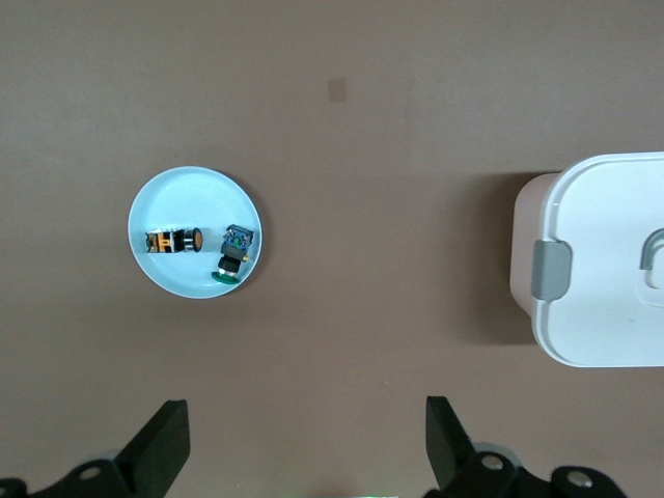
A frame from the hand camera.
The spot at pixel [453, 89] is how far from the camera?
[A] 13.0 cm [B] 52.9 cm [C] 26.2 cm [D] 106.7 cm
B
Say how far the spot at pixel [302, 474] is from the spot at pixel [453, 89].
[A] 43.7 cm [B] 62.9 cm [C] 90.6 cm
B
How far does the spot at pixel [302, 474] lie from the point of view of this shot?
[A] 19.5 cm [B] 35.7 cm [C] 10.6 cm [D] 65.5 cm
D
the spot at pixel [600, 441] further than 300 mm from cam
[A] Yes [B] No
A
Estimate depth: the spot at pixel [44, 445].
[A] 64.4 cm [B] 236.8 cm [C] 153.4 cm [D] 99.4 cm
A
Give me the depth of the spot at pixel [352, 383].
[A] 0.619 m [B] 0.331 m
A
